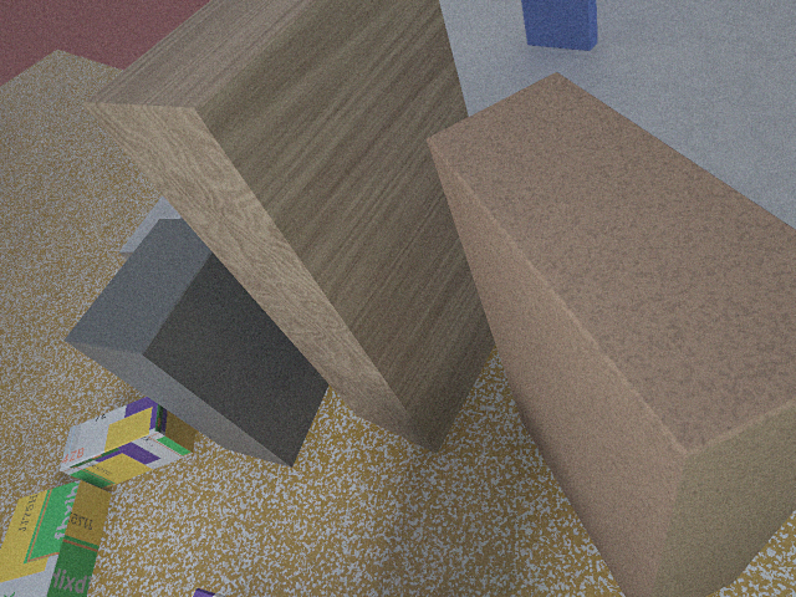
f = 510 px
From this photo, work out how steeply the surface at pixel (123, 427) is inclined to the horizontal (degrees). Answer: 0
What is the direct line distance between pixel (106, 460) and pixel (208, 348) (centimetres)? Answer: 17
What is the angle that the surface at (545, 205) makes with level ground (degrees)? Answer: 0
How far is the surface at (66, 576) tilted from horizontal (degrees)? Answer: 90
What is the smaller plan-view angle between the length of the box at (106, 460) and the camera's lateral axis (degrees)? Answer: 14
